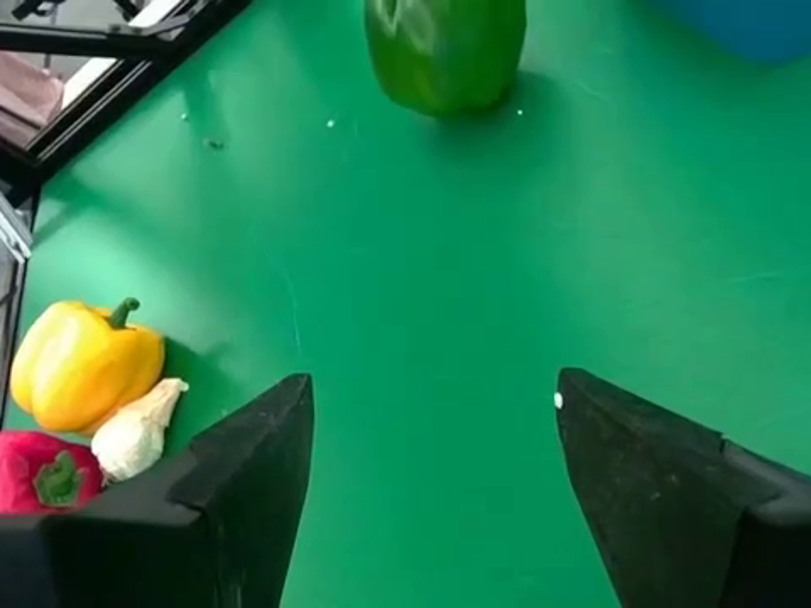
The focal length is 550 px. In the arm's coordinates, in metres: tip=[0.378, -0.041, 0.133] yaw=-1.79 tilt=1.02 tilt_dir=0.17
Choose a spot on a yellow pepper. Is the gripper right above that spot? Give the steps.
Yellow pepper: at (87, 365)
Spot straight below the gripper: (585, 501)
Offset right in the image: about -0.254 m
Offset up in the image: about 0.093 m
Image right, in the arm's axes = (cos(yaw), sin(yaw)) = (cos(-1.79), sin(-1.79)) = (-0.217, -0.976)
Image up, in the arm's axes = (-sin(yaw), cos(yaw)) = (0.976, -0.217)
Move = offset right * image right + offset up * image up = -0.254 * (-0.217, -0.976) + 0.093 * (0.976, -0.217) = (0.146, 0.228) m
Goal = tip + move = (0.378, -0.041) + (0.146, 0.228) = (0.524, 0.187) m
Length of the move = sqrt(0.146^2 + 0.228^2) = 0.271 m
Lined up (within 0.02 m)? 0.271 >= 0.02, so no
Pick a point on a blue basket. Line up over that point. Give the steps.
Blue basket: at (771, 31)
Spot straight below the gripper: (585, 501)
Offset right in the image: about 0.111 m
Offset up in the image: about 0.167 m
Image right, in the arm's axes = (cos(yaw), sin(yaw)) = (cos(-1.79), sin(-1.79)) = (-0.217, -0.976)
Image up, in the arm's axes = (-sin(yaw), cos(yaw)) = (0.976, -0.217)
Move = offset right * image right + offset up * image up = 0.111 * (-0.217, -0.976) + 0.167 * (0.976, -0.217) = (0.139, -0.145) m
Goal = tip + move = (0.378, -0.041) + (0.139, -0.145) = (0.517, -0.186) m
Length of the move = sqrt(0.139^2 + (-0.145)^2) = 0.201 m
Lined up already (within 0.02 m)? 0.201 >= 0.02, so no
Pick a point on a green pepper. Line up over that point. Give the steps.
Green pepper: at (443, 43)
Spot straight below the gripper: (585, 501)
Offset right in the image: about -0.013 m
Offset up in the image: about 0.205 m
Image right, in the arm's axes = (cos(yaw), sin(yaw)) = (cos(-1.79), sin(-1.79)) = (-0.217, -0.976)
Image up, in the arm's axes = (-sin(yaw), cos(yaw)) = (0.976, -0.217)
Move = offset right * image right + offset up * image up = -0.013 * (-0.217, -0.976) + 0.205 * (0.976, -0.217) = (0.203, -0.032) m
Goal = tip + move = (0.378, -0.041) + (0.203, -0.032) = (0.581, -0.073) m
Length of the move = sqrt(0.203^2 + (-0.032)^2) = 0.206 m
Lined up already (within 0.02 m)? 0.206 >= 0.02, so no
